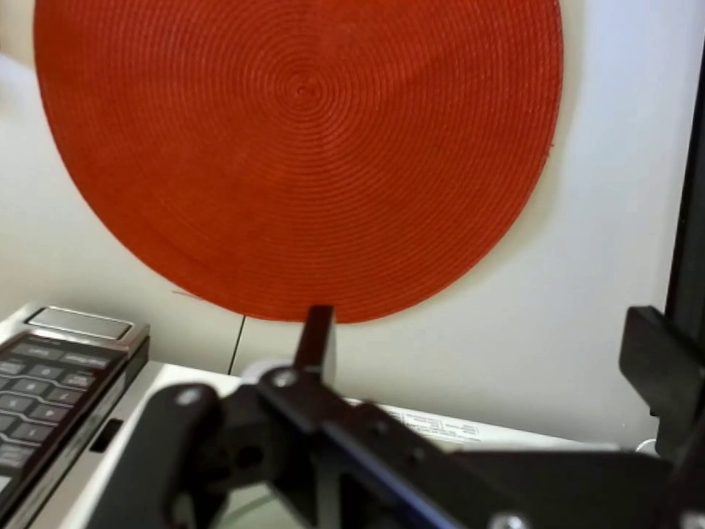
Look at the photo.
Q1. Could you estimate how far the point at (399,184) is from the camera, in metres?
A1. 0.413 metres

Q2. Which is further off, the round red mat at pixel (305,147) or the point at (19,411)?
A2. the round red mat at pixel (305,147)

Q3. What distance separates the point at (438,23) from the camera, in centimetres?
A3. 37.6 centimetres

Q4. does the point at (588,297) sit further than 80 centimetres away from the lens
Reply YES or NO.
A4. NO

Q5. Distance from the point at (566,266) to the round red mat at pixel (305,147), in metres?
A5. 0.231 metres

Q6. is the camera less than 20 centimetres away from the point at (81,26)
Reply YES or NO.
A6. NO

